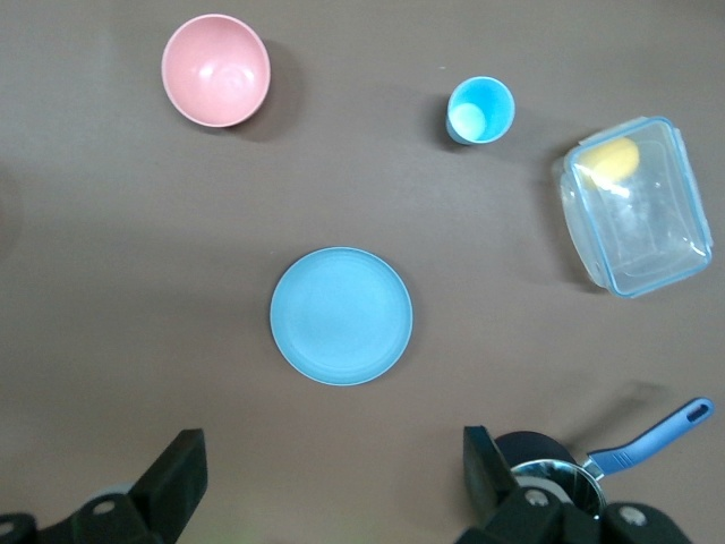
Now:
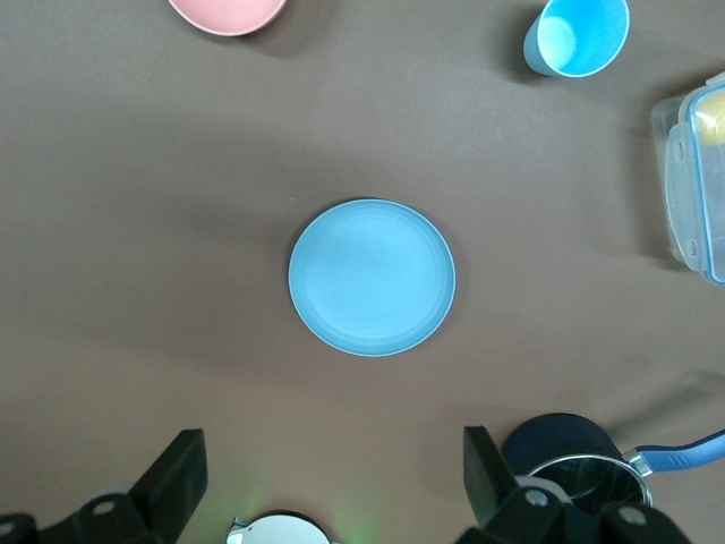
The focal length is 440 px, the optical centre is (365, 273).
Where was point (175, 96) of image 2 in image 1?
[176, 175]
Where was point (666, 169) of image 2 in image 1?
[565, 208]
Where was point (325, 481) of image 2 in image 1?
[311, 518]
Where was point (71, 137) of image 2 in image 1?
[89, 211]
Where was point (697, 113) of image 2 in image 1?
[575, 165]
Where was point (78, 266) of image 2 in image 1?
[86, 321]
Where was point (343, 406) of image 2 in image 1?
[324, 438]
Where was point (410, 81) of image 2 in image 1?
[362, 154]
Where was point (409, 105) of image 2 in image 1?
[363, 173]
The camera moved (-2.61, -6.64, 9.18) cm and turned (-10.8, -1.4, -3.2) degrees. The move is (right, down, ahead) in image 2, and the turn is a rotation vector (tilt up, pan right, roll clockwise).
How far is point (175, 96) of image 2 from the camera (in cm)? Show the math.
Match in image 1: (176, 175)
Lens distortion: small
Corrected for the turn = (176, 175) rotated by (10.8, 1.4, 3.2) degrees = (185, 74)
Shift in y = 74 − 96 = -22 px
Pixels from centre = 74 − 273 = -199 px
Depth = (focal length × move down − pixels from centre × move ahead) ÷ shift = (440 × (-6.64) − (-199) × 9.18) ÷ (-22) = (-2921.6 − (-1826.82)) ÷ (-22) = -1094.78 ÷ (-22) = 49.8 cm
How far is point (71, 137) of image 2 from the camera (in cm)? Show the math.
Match in image 1: (89, 211)
Lens distortion: small
Corrected for the turn = (89, 211) rotated by (10.8, 1.4, 3.2) degrees = (97, 109)
Shift in y = 109 − 137 = -28 px
Pixels from centre = 109 − 273 = -164 px
Depth = (focal length × move down − pixels from centre × move ahead) ÷ shift = (440 × (-6.64) − (-164) × 9.18) ÷ (-28) = (-2921.6 − (-1505.52)) ÷ (-28) = -1416.08 ÷ (-28) = 50.6 cm
